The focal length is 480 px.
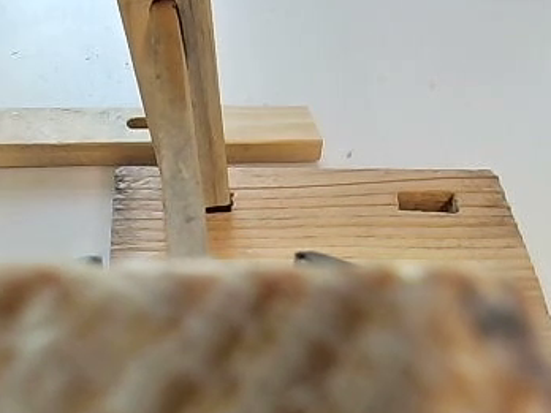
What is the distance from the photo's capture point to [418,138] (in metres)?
0.349

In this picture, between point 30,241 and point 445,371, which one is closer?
point 445,371

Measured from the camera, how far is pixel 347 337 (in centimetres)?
6.9

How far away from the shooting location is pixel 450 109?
0.367 m

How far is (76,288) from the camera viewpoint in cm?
6.3

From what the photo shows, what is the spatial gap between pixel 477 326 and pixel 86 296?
0.086m

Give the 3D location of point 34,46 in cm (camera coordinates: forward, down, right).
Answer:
(33.3, -11.4, -17.2)

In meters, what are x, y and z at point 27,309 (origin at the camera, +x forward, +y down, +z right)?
(0.062, 0.014, -0.034)

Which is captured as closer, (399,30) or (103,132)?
(103,132)

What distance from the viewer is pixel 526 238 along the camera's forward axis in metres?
0.320

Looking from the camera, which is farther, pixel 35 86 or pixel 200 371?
pixel 35 86

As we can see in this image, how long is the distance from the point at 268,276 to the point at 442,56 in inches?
14.59

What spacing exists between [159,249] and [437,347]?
167 millimetres

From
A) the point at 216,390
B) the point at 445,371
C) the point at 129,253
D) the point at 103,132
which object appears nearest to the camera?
the point at 216,390

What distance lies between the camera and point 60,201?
275 millimetres

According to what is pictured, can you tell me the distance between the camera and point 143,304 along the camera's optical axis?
0.061 meters

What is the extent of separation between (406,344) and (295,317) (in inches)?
0.87

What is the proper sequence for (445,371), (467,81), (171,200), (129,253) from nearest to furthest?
(445,371) < (171,200) < (129,253) < (467,81)

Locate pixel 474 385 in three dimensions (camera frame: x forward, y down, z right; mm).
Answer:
(98, 35, 38)

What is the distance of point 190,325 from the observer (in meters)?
0.060

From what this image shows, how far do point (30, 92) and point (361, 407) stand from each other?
1.056ft

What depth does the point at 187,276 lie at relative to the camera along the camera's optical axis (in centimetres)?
6.5

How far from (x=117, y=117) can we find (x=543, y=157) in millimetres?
287
